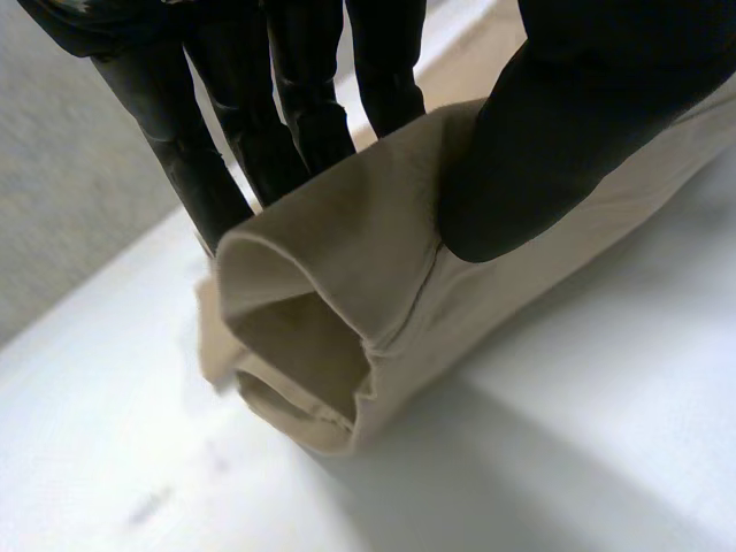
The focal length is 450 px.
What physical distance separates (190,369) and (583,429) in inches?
10.73

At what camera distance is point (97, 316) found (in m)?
0.549

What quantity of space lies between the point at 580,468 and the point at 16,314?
2.606ft

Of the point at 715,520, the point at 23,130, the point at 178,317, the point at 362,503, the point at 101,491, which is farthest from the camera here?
the point at 23,130

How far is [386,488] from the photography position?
20.2cm

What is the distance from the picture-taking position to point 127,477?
0.924 feet

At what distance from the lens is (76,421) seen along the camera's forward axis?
36.9 cm

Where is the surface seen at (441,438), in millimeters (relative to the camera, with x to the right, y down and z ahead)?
(33, 73, 208)

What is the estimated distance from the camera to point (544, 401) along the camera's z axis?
0.201 meters

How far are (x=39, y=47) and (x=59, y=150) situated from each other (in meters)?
0.134

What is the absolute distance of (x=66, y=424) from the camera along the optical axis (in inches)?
14.72

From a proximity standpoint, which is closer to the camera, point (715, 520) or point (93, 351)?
point (715, 520)

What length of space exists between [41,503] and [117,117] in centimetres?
56.8

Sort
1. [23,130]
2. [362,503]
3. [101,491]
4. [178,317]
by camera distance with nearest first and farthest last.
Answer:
[362,503] < [101,491] < [178,317] < [23,130]

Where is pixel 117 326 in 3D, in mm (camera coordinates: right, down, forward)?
(-272, 50, 485)

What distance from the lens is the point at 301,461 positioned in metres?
0.231

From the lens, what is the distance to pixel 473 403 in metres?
0.214

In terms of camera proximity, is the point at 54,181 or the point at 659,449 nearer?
the point at 659,449

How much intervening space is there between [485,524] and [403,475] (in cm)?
4.2

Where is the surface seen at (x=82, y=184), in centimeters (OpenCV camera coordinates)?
(-43.4, -14.4, 67.7)

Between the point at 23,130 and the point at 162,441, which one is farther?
the point at 23,130

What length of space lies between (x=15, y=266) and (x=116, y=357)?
1.246 feet

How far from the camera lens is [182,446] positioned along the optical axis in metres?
0.279
